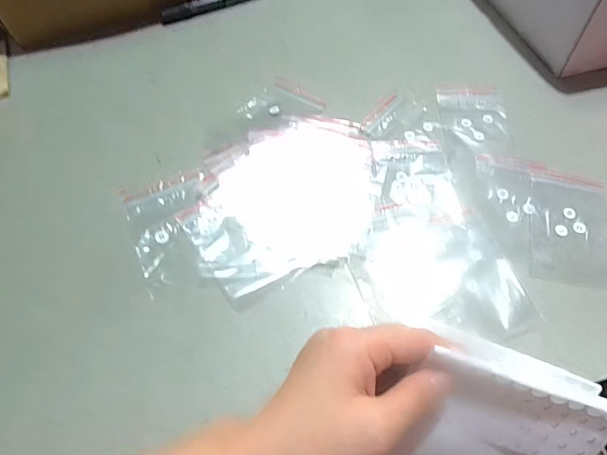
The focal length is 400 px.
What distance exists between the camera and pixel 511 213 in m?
0.327

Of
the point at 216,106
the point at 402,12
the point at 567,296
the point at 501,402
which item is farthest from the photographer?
the point at 402,12

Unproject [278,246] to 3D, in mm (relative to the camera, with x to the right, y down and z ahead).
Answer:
(-20, 16, 329)

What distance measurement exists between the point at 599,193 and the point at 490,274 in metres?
0.141

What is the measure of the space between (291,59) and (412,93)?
0.459 feet

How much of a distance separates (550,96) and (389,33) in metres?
0.194

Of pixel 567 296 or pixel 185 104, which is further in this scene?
pixel 185 104

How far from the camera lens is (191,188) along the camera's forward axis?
369mm

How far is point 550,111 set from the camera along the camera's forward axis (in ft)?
1.296

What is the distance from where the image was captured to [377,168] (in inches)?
14.20

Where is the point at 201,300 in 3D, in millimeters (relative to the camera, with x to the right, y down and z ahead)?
(-75, 55, 308)

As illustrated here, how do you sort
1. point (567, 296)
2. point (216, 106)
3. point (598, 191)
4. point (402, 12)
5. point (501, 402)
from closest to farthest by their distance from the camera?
1. point (501, 402)
2. point (567, 296)
3. point (598, 191)
4. point (216, 106)
5. point (402, 12)

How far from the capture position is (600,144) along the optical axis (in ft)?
1.206

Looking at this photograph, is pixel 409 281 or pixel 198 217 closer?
pixel 409 281

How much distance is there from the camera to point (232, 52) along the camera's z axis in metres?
0.458

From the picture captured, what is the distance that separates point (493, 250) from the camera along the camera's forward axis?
0.310 m

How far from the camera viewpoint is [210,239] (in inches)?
13.15

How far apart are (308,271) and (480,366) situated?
0.477ft

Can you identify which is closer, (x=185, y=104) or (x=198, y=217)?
(x=198, y=217)

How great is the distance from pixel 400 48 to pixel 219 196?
0.271 meters

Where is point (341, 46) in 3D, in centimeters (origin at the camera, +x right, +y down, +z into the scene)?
(4.4, -20.5, 45.2)

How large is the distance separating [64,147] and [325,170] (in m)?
0.233

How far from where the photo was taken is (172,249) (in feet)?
1.094
